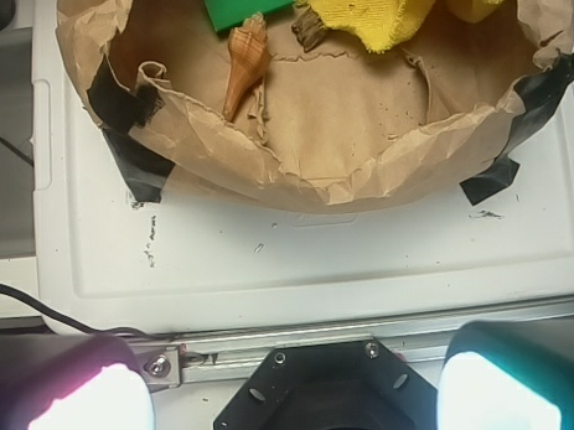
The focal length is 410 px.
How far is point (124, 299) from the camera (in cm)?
28.4
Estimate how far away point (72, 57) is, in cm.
18.1
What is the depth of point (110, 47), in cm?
17.2
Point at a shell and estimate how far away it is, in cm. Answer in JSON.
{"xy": [246, 65], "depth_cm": 26.3}
